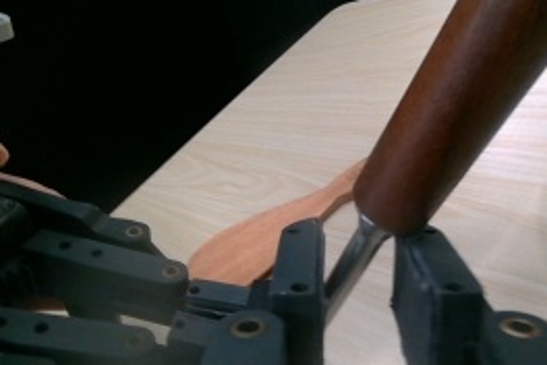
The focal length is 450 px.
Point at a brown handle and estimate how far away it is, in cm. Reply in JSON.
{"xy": [512, 21], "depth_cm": 7.2}
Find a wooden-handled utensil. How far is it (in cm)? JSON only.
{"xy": [233, 260], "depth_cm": 31.1}
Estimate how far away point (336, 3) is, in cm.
138.5
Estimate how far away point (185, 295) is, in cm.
13.9
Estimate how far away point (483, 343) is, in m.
0.07
